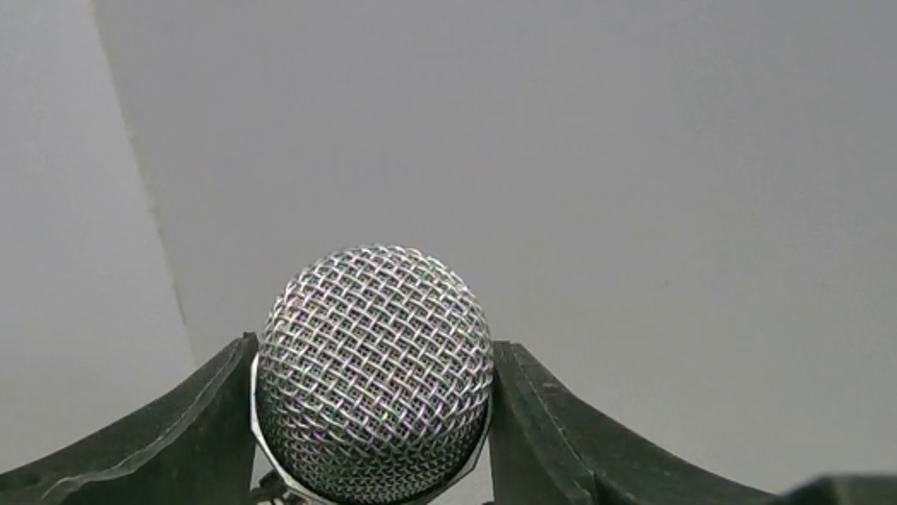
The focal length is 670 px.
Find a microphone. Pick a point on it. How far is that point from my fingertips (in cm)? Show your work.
Where the fingertips would meet: pixel (383, 360), depth ≈ 14.9 cm
Microphone: pixel (375, 360), depth ≈ 12.9 cm
Ahead = object depth - fingertip depth = 12.9 - 14.9 = -2.0 cm
Right of the fingertips ≈ -0.1 cm
Down from the fingertips ≈ -0.2 cm
Straight-line distance = √(ahead² + right² + down²) = √((-2.0)² + (-0.1)² + (-0.2)²) = 2.0 cm
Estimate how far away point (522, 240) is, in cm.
43.1
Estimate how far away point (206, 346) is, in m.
0.560
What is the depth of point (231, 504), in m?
0.118
